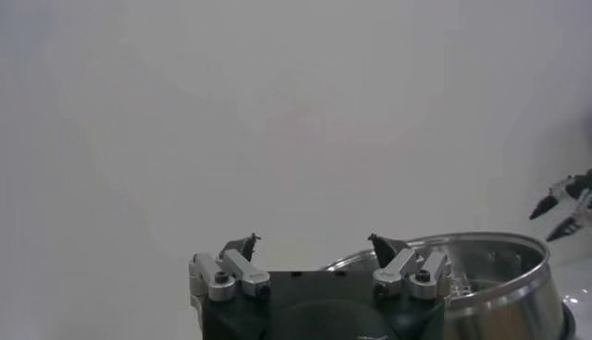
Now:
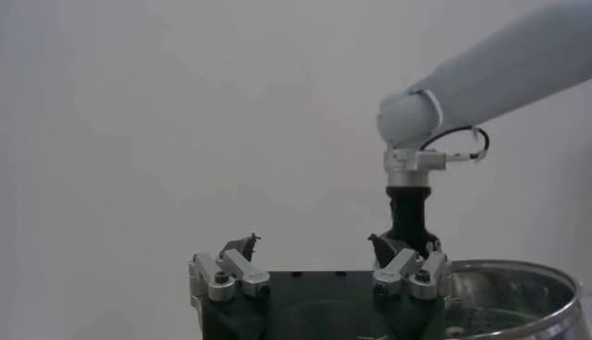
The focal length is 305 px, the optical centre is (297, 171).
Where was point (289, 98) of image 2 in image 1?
[269, 77]
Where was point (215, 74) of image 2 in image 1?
[193, 52]
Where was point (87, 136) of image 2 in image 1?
[58, 118]
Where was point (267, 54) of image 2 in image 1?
[247, 31]
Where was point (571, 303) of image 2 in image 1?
[539, 266]
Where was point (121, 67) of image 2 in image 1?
[92, 45]
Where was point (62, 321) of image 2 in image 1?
[41, 309]
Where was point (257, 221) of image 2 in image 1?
[240, 202]
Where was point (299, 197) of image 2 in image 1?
[282, 177]
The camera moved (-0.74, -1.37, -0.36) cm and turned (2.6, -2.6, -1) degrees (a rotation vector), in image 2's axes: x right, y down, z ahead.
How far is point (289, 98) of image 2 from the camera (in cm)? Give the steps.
Match in image 1: (269, 77)
Lens distortion: small
Corrected for the turn = (269, 77) rotated by (-2.6, 2.6, 1) degrees = (285, 92)
Shift in y = 92 - 98 = -6 px, too small to triangulate
Estimated depth ~ 70.3 cm
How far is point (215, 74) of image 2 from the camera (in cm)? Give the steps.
Match in image 1: (193, 52)
Lens distortion: small
Corrected for the turn = (193, 52) rotated by (-2.6, 2.6, 1) degrees = (212, 68)
Shift in y = 68 - 74 = -6 px, too small to triangulate
Estimated depth ~ 67.6 cm
